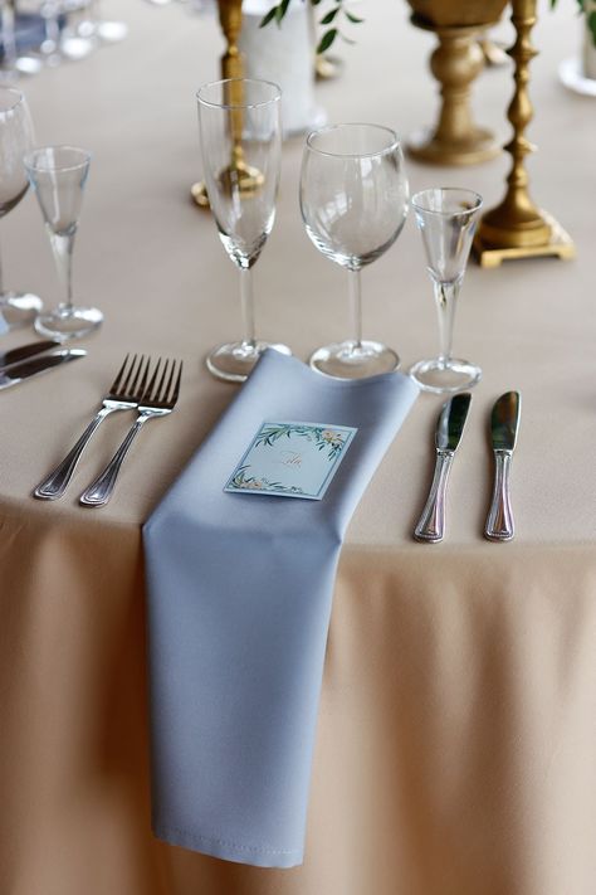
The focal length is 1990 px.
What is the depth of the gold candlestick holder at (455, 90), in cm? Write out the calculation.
Edge pixels: (457, 0), (455, 167)
True span parallel to the image plane ≈ 16.2 cm
Span in the image = √((457 - 455)² + (167 - 0)²) = 167 px
Depth = focal length · true span / span in the image = 1990 · 16.2 / 167 = 193.0 cm
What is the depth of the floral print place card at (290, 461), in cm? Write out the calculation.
Edge pixels: (224, 491), (356, 431)
True span parallel to the image plane ≈ 10.1 cm
Span in the image = √((356 - 224)² + (491 - 431)²) = 145 px
Depth = focal length · true span / span in the image = 1990 · 10.1 / 145 = 138.6 cm
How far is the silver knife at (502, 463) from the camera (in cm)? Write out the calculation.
Edge pixels: (505, 393), (497, 542)
True span parallel to the image plane ≈ 10.5 cm
Span in the image = √((505 - 497)² + (542 - 393)²) = 149 px
Depth = focal length · true span / span in the image = 1990 · 10.5 / 149 = 140.2 cm
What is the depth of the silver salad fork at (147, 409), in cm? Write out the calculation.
Edge pixels: (179, 360), (94, 508)
True span parallel to the image plane ≈ 12.6 cm
Span in the image = √((179 - 94)² + (508 - 360)²) = 171 px
Depth = focal length · true span / span in the image = 1990 · 12.6 / 171 = 146.6 cm
